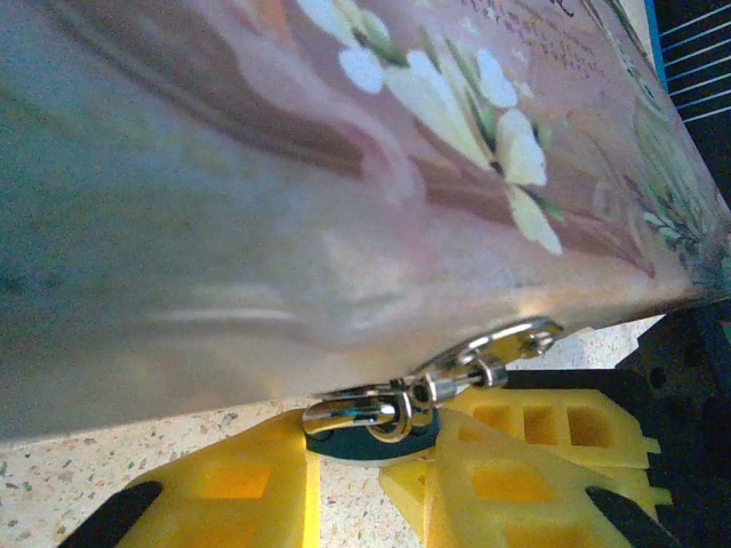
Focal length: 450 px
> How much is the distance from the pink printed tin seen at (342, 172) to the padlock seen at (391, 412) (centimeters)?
4 centimeters
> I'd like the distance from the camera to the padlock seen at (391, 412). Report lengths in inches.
3 inches
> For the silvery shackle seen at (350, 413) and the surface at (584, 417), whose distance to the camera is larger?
the surface at (584, 417)
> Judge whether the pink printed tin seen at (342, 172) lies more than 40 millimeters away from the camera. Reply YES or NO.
YES
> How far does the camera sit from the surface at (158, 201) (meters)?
0.04 meters
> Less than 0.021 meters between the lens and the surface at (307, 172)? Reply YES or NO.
NO
